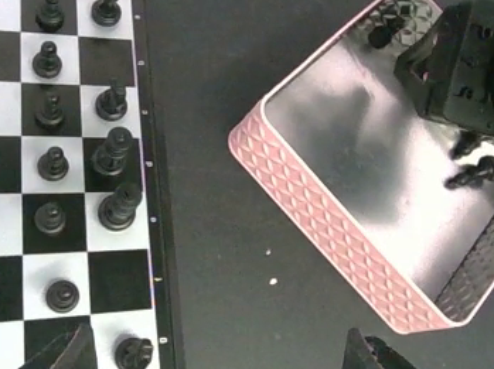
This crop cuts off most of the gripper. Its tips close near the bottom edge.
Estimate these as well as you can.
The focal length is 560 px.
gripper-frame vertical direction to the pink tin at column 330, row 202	down
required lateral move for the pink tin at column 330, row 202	right
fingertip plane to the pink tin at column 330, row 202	8 in
